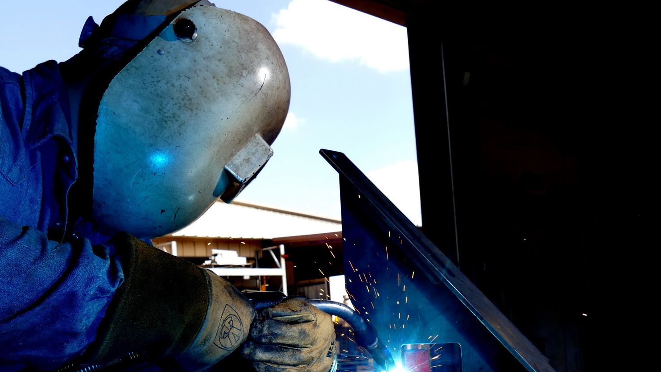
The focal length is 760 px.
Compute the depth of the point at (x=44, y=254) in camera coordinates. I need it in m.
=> 0.799 m or so.
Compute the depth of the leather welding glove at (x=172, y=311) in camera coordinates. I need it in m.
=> 0.881 m or so.
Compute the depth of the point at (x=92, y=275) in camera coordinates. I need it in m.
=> 0.809 m or so.
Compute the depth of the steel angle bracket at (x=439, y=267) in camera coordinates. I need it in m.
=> 1.123 m or so.
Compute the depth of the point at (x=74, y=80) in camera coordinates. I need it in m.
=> 1.090 m or so.
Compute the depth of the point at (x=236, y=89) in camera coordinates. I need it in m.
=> 1.103 m or so.
